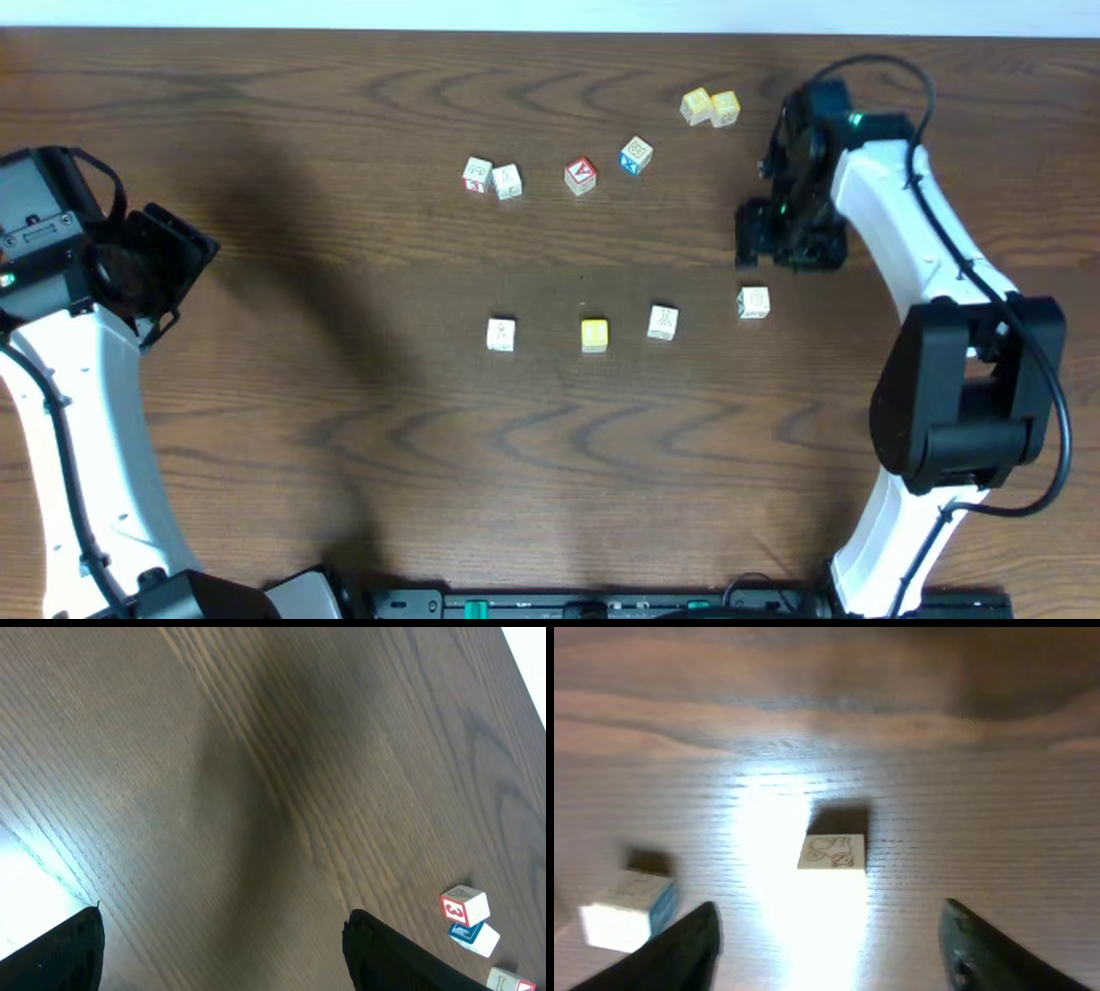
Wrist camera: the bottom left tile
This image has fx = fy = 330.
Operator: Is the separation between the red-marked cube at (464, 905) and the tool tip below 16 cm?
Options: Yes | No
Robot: No
